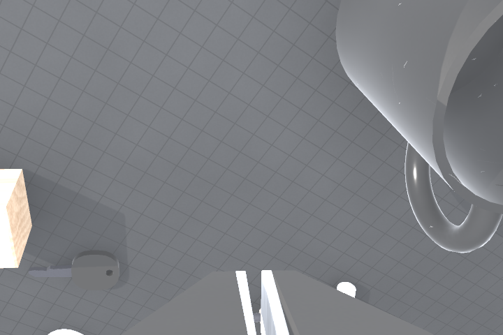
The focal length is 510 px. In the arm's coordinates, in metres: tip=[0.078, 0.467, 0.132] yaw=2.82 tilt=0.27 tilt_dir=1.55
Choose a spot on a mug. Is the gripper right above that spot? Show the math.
Mug: pixel (416, 91)
Spot straight below the gripper: (203, 91)
Error right in the image ≈ 0.055 m
Error up in the image ≈ 0.026 m
Image right, in the arm's axes = (cos(yaw), sin(yaw)) = (cos(2.82), sin(2.82)) = (-0.949, 0.316)
Image up, in the arm's axes = (-sin(yaw), cos(yaw)) = (-0.316, -0.949)
Move = error right × image right + error up × image up = 0.055 × (-0.949, 0.316) + 0.026 × (-0.316, -0.949) = (-0.060, -0.007) m
New position = tip + move = (0.078, 0.467) + (-0.060, -0.007) = (0.018, 0.460) m
Length of the move = √((-0.060)² + (-0.007)²) = 0.060 m
Lined up (within 0.02 m)? 0.060 ≥ 0.02, so no
